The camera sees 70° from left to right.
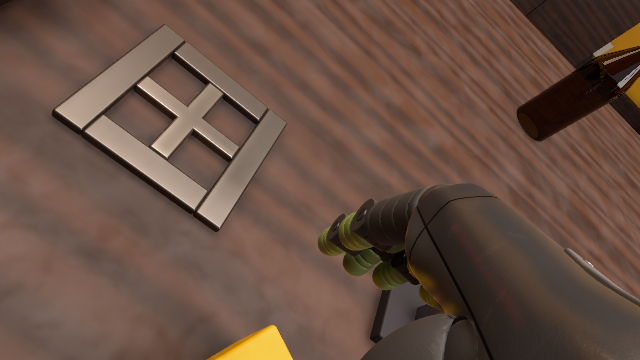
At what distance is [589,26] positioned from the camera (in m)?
3.16

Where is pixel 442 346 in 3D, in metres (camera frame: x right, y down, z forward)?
(0.025, 0.033, 0.092)

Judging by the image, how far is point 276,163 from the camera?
1.303 feet

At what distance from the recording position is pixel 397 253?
221 millimetres

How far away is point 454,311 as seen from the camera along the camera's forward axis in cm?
10.1

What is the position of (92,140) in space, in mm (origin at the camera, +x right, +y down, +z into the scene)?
(-151, -26, 303)

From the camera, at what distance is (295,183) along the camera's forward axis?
0.40 metres

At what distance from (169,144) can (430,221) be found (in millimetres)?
254

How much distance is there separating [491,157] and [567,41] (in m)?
3.19

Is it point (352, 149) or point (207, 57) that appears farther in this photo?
point (352, 149)

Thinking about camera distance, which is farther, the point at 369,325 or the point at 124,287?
the point at 369,325

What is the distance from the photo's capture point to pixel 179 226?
0.32m

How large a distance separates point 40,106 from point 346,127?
10.85 inches

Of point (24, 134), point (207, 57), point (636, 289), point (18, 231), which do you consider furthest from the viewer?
point (636, 289)

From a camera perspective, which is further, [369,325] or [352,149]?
[352,149]

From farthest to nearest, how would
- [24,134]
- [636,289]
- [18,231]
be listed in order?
[636,289] → [24,134] → [18,231]

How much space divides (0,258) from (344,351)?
233mm

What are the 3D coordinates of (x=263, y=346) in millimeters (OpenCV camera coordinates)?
(-32, 94, 258)

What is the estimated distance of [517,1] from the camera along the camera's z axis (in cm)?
319.6

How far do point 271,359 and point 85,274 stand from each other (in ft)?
0.39

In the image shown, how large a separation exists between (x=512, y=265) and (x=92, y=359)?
24.1 cm

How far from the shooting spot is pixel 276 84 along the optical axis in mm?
445

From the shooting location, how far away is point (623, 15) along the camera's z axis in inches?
120.02
